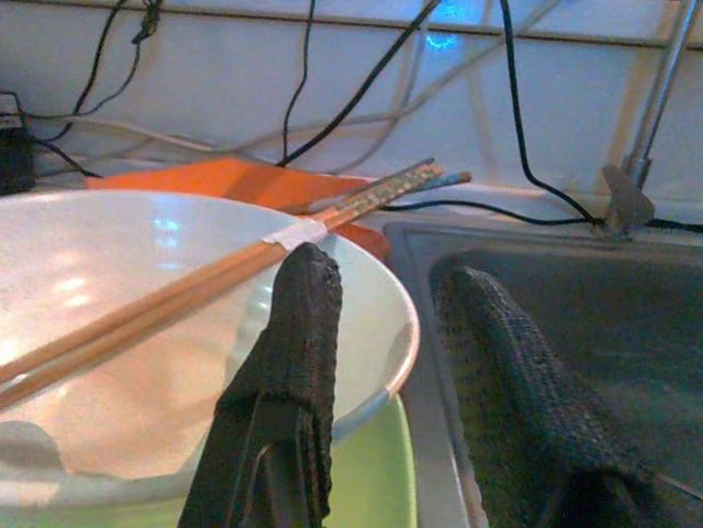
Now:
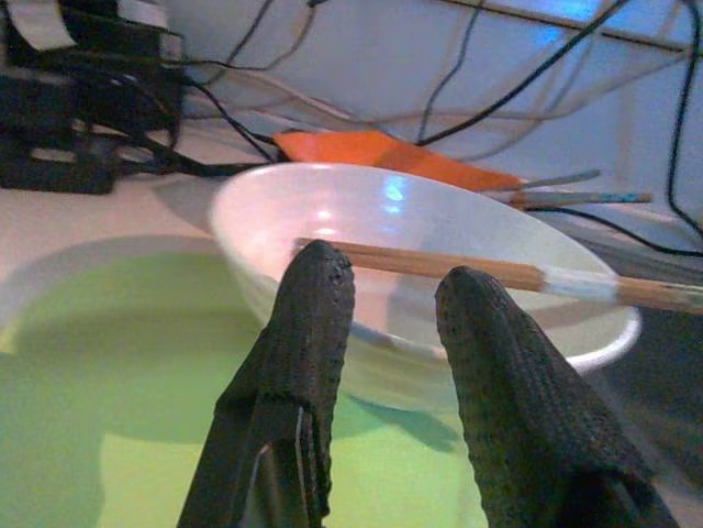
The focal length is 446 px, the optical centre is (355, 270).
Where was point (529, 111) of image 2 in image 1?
[388, 111]
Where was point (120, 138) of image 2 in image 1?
out of view
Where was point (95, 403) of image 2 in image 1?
out of view
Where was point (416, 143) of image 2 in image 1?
[277, 164]
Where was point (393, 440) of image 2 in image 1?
hidden
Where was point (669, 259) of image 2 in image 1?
[545, 229]
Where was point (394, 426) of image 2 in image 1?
hidden
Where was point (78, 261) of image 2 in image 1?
out of view
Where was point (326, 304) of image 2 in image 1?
on the gripper
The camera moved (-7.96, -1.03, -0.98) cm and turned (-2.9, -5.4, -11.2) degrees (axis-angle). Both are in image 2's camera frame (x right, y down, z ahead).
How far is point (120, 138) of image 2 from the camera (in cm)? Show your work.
Same point in image 1: out of view, so can't triangulate
Depth ~ 42.9 cm
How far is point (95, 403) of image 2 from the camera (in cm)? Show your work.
Same point in image 1: out of view, so can't triangulate
Depth ~ 16.6 cm
